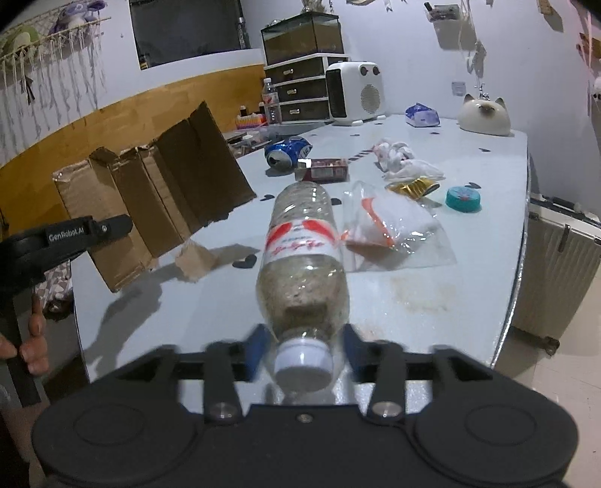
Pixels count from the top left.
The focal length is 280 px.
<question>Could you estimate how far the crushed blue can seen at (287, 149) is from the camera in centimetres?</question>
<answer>50.4 centimeters</answer>
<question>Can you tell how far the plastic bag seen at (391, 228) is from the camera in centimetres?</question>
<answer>24.7 centimeters</answer>
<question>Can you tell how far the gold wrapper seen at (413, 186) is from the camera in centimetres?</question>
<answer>33.3 centimeters</answer>
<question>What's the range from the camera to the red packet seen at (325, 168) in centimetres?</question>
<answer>43.6 centimeters</answer>
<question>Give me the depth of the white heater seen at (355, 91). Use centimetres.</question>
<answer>80.0 centimeters</answer>
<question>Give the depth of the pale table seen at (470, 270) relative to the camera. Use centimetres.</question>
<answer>22.4 centimeters</answer>
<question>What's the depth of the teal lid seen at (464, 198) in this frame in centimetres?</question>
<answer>30.4 centimeters</answer>
